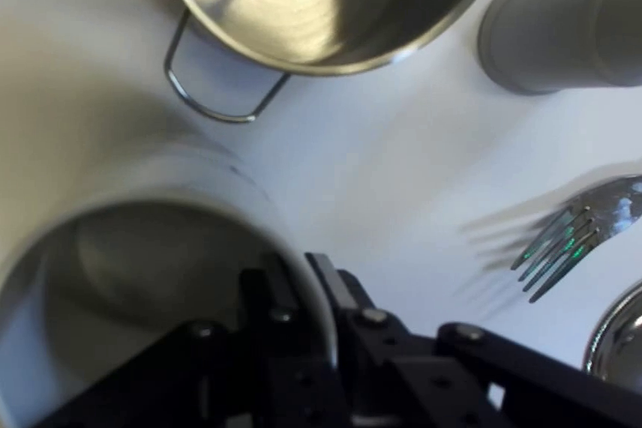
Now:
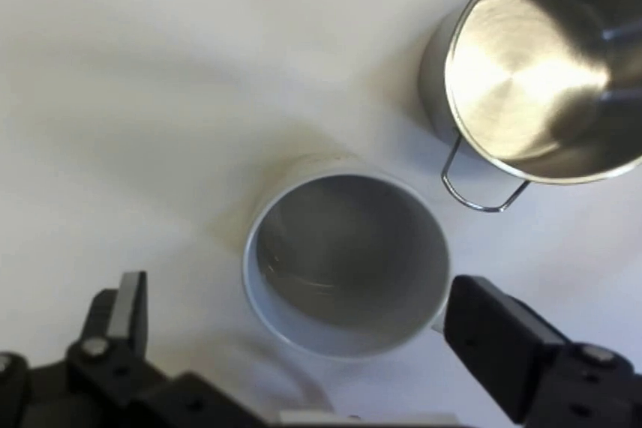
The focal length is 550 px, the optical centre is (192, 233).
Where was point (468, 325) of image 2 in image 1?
on the gripper
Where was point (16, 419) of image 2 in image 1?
on the gripper
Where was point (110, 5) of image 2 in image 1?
out of view
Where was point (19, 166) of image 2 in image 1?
out of view
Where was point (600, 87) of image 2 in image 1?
out of view
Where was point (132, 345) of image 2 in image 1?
on the gripper
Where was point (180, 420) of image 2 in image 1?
on the gripper
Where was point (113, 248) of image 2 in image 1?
out of view
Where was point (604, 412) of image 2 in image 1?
on the gripper
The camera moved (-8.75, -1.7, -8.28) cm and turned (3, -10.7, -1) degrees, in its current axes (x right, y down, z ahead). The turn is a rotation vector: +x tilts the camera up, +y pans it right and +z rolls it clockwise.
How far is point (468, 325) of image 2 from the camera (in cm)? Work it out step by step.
In image 1: it moves with the camera, so can't triangulate
Depth by eye ≈ 15.0 cm
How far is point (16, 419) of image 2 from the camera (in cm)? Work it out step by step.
In image 1: it moves with the camera, so can't triangulate
Depth by eye ≈ 9.5 cm
